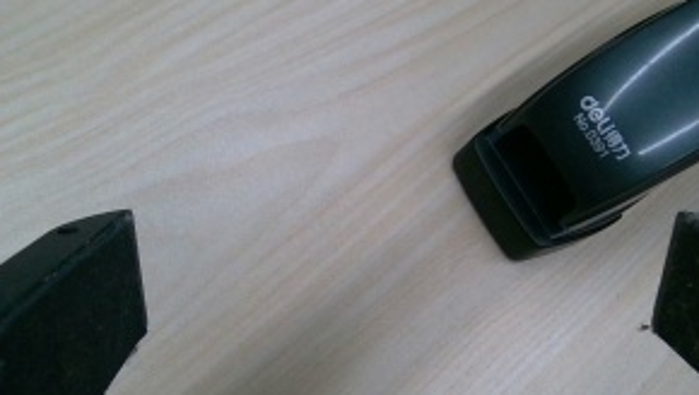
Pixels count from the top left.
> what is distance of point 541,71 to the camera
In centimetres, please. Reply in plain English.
In camera coordinates, point 541,71 has a depth of 21.6 centimetres.
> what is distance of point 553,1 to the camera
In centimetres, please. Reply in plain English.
In camera coordinates, point 553,1 has a depth of 23.3 centimetres.
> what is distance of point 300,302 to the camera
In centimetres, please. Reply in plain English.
In camera coordinates, point 300,302 has a depth of 16.1 centimetres.
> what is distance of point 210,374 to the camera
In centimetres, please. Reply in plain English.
In camera coordinates, point 210,374 has a depth of 14.8 centimetres.
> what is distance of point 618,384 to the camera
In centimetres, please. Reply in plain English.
In camera coordinates, point 618,384 has a depth of 17.2 centimetres.
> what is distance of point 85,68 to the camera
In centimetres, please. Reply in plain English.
In camera coordinates, point 85,68 has a depth of 17.6 centimetres.
